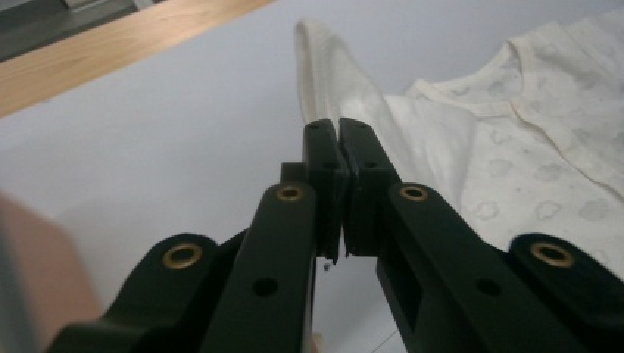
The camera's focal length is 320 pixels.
Give me the depth of the point at x=470, y=93. Report lengths in inches. Round it. Leave out the unit.
Answer: 11
What depth would a depth sensor at the camera report for the point at x=265, y=74, in inches? Round it. Leave out the unit.
Answer: 11
Can you measure the point at x=265, y=74 to the point at x=426, y=91, in inches? Round it. Leave out the unit.
Answer: 6
Given the point at x=582, y=55 and the point at x=30, y=141, return the one farther from the camera.
Answer: point at x=582, y=55
Depth of the point at x=175, y=221 from the viewer, in inches? Round it. Leave out the unit.
Answer: 9
So how far away from us is the point at x=426, y=91 in this picture, in inches? Round it. Leave out the unit.
Answer: 11
How far is the point at x=30, y=141 from the point at x=470, y=93, in inches? Round it. Leave out the unit.
Answer: 14
